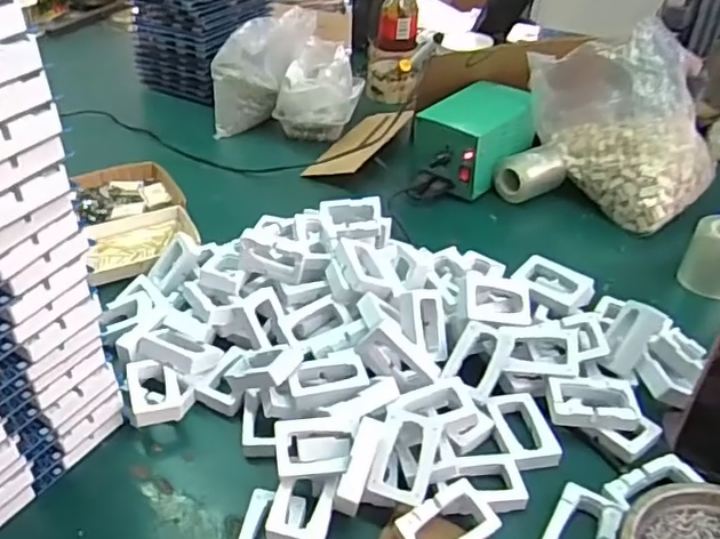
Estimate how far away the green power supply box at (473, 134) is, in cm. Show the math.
Opposite edges: (412, 140), (534, 140)
Real span: about 15.0 cm
Span in pixels = 534 - 412 = 122 px
Focal length: about 650 px
Distance = focal length * real span / span in pixels = 650 * 15.0 / 122 = 79.9 cm
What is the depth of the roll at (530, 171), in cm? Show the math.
Opposite edges: (494, 188), (565, 162)
Real span: about 9.0 cm
Span in pixels = sqrt((565 - 494)^2 + (188 - 162)^2) = 76 px
Distance = focal length * real span / span in pixels = 650 * 9.0 / 76 = 77.0 cm
